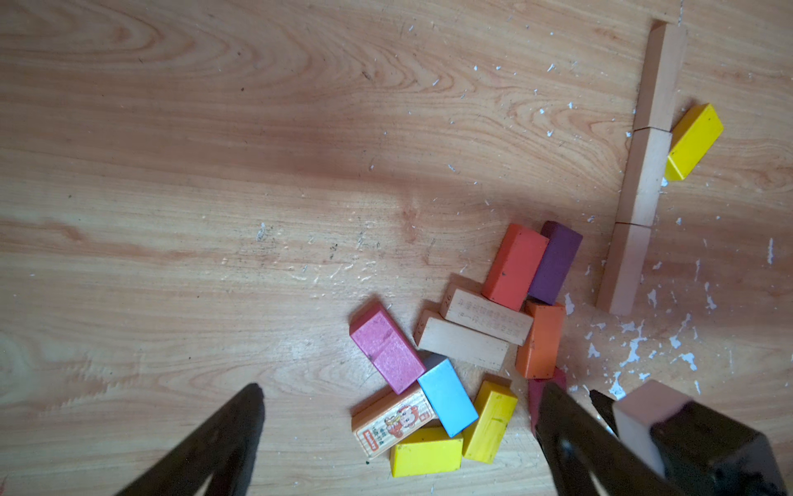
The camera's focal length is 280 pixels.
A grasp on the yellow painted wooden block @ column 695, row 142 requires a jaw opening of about 35 millimetres.
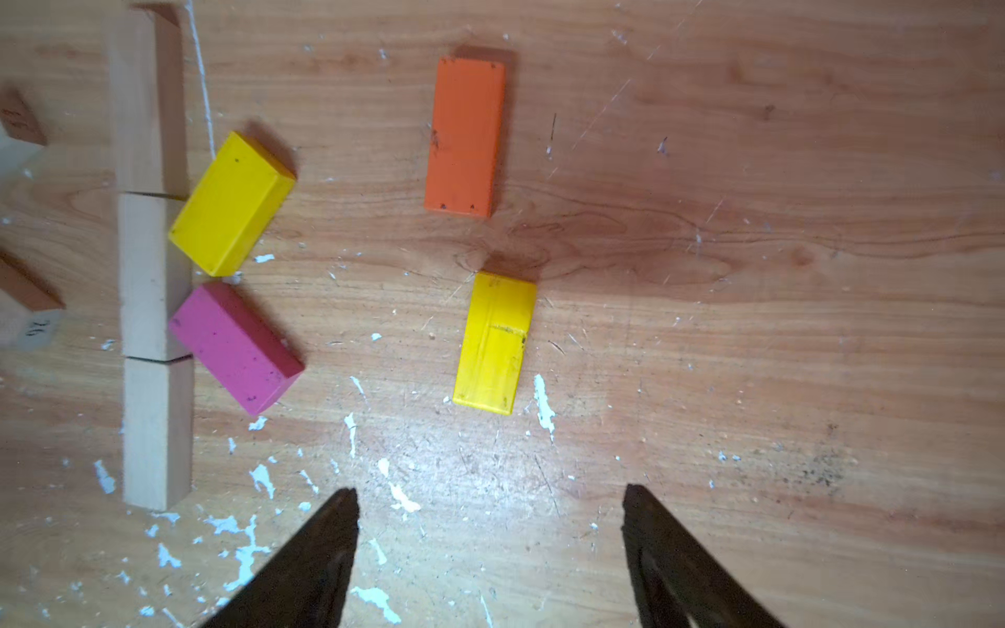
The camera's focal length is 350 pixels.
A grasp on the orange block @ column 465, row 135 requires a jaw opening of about 30 millimetres.
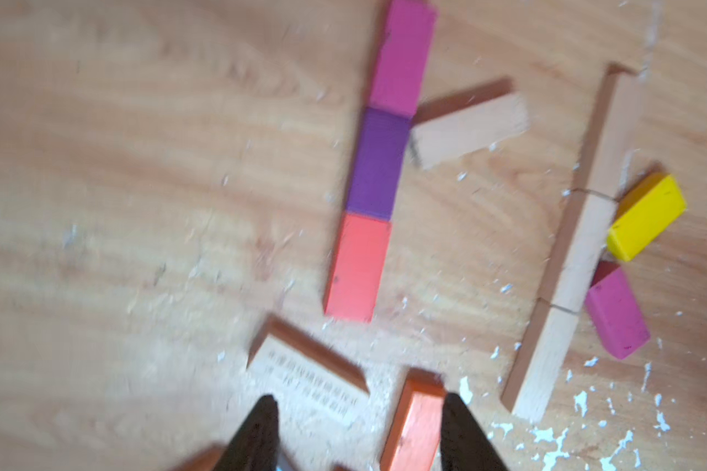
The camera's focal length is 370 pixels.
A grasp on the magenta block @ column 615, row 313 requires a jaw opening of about 33 millimetres.
